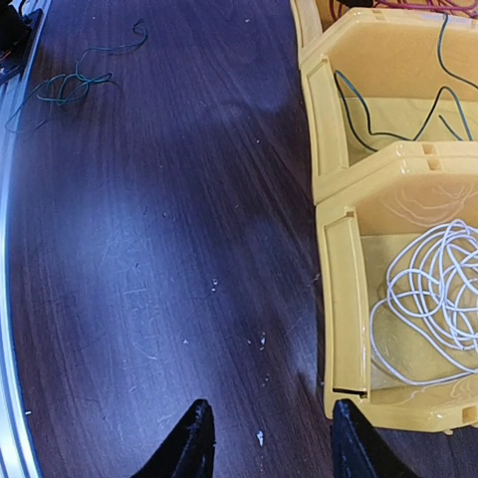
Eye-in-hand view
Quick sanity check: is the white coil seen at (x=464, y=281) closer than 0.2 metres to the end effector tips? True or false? true
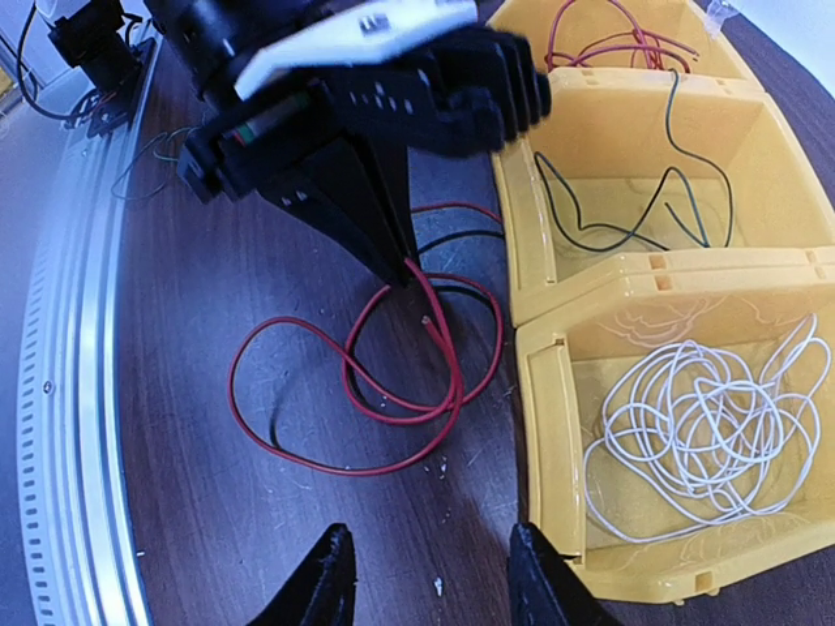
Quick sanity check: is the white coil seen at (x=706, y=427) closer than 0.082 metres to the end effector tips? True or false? false
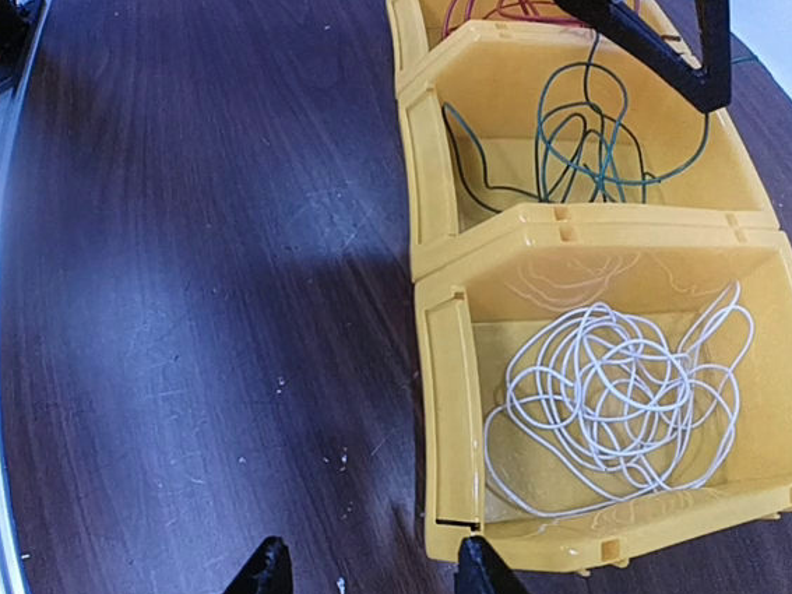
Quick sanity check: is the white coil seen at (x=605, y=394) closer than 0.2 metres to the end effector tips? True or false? true
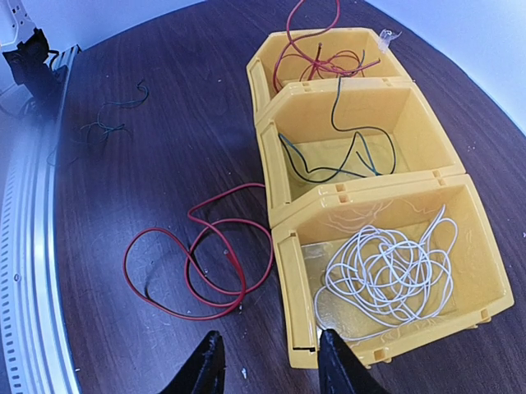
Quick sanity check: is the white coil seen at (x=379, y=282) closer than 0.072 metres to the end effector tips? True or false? false
